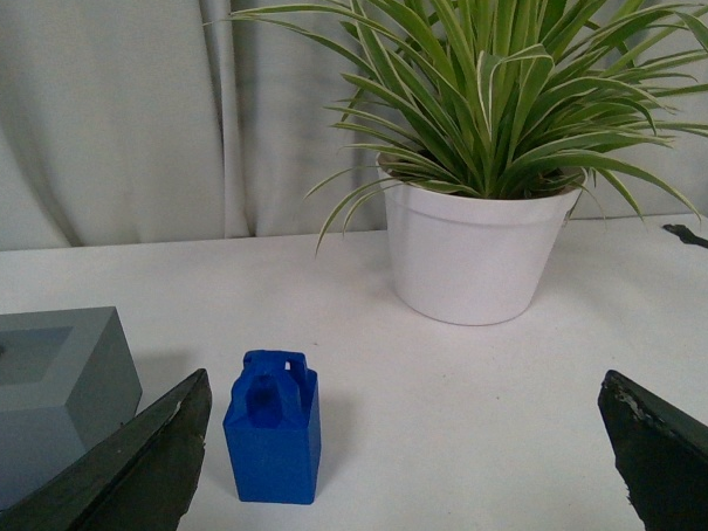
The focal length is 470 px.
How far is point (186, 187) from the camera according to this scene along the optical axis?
1.775 feet

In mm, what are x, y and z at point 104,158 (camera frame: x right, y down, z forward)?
(-274, -117, 512)

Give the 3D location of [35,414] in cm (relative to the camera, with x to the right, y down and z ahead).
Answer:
(-16.5, 7.7, 23.8)

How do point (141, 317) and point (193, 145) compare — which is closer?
point (141, 317)

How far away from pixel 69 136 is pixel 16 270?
0.543 feet

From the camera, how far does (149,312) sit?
451mm

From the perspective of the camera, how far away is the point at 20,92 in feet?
1.52

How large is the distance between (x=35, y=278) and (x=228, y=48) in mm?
324

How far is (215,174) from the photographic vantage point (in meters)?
0.53

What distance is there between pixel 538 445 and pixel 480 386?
0.208 feet

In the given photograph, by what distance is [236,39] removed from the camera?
1.516 ft

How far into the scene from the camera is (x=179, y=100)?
478 millimetres

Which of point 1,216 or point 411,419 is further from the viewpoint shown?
point 1,216

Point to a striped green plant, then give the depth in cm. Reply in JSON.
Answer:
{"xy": [509, 84], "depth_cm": 32.3}

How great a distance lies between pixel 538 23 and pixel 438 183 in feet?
0.44

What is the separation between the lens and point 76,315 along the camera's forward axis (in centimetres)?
30.6

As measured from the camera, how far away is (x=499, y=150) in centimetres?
36.9

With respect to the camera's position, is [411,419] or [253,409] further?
[411,419]
